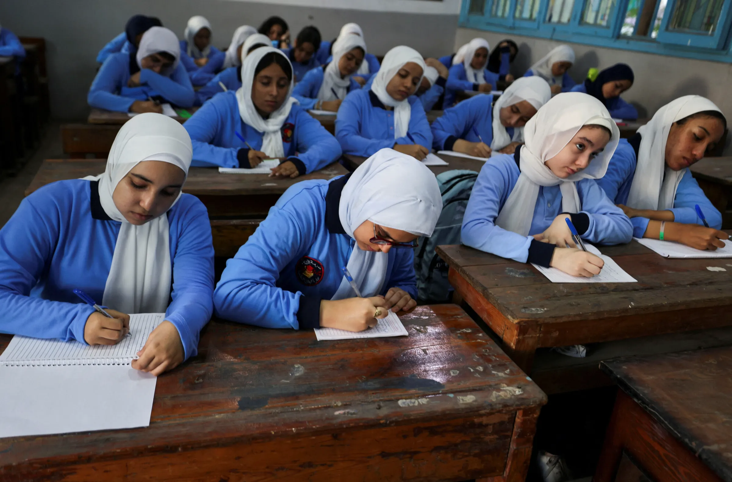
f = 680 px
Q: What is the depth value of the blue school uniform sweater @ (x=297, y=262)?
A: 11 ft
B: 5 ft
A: B
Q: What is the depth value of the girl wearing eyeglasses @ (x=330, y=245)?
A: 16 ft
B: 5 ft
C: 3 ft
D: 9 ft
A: B
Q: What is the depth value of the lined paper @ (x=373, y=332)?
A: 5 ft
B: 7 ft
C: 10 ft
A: A
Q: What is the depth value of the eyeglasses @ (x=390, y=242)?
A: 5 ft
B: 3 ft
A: A
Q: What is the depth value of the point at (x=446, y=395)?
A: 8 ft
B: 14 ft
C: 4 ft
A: C
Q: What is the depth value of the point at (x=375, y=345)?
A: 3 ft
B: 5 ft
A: B
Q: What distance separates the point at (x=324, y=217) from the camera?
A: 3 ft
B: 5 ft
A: B
